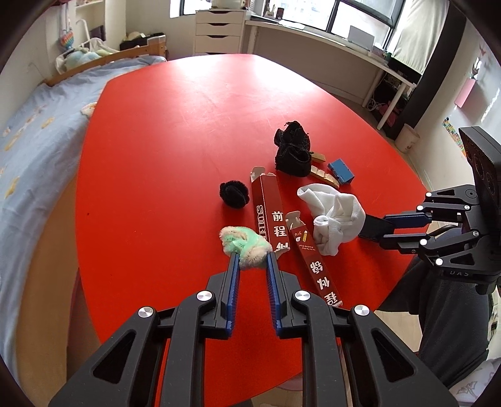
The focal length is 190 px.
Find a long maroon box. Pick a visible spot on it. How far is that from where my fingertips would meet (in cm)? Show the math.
Where the fingertips would meet: at (252, 262), depth ~ 13.1 cm
Long maroon box: at (268, 209), depth ~ 16.4 cm
Ahead = object depth - fingertip depth = 16.4 - 13.1 = 3.3 cm
Right of the fingertips ~ 1.4 cm
Down from the fingertips ~ -3.7 cm
Distance = sqrt(ahead**2 + right**2 + down**2) = sqrt(3.3**2 + 1.4**2 + (-3.7)**2) = 5.2 cm
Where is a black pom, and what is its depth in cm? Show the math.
Pixel: (234, 193)
Edges: (232, 180), (236, 208)
Apparent span = sqrt((236 - 232)**2 + (208 - 180)**2) = 28 px
Actual span ~ 2.4 cm
Distance = focal length * actual span / apparent span = 190 * 2.4 / 28 = 16.3 cm
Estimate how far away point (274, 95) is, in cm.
32.4
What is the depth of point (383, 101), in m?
1.381
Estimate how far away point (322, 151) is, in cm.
24.7
